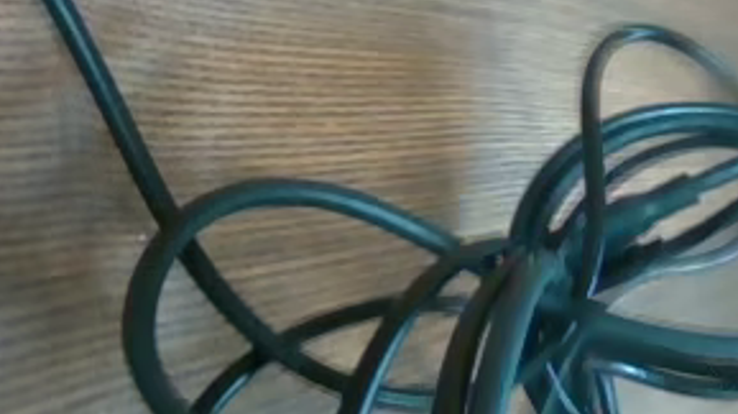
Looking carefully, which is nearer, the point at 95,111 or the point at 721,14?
the point at 95,111

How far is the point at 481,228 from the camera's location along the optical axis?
244 mm

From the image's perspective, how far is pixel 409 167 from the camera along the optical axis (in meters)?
0.218

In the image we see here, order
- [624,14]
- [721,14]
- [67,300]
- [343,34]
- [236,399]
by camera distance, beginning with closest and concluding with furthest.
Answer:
[67,300]
[236,399]
[343,34]
[624,14]
[721,14]

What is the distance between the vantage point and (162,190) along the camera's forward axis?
16.0 centimetres

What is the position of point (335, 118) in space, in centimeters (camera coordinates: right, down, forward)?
(-0.7, -2.0, 19.7)

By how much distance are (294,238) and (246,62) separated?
0.040 m

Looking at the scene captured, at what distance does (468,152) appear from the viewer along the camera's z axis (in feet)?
0.782

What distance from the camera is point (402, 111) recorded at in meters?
0.216

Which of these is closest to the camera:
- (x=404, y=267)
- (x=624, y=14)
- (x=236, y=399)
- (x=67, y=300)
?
(x=67, y=300)

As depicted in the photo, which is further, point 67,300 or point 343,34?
point 343,34

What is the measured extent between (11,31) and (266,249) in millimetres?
66

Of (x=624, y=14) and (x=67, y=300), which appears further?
(x=624, y=14)

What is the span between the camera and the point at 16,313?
0.143m

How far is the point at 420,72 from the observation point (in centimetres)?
22.1

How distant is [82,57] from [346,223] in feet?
0.244

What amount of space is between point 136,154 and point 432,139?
0.092 m

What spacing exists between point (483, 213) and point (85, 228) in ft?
0.412

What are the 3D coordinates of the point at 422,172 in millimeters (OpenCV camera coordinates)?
(15, -9, 223)

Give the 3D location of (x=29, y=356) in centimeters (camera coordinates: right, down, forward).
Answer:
(-5.6, 2.5, 14.5)

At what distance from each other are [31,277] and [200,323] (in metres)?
0.036

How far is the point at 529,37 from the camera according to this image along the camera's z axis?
261 millimetres

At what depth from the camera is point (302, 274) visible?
0.191m
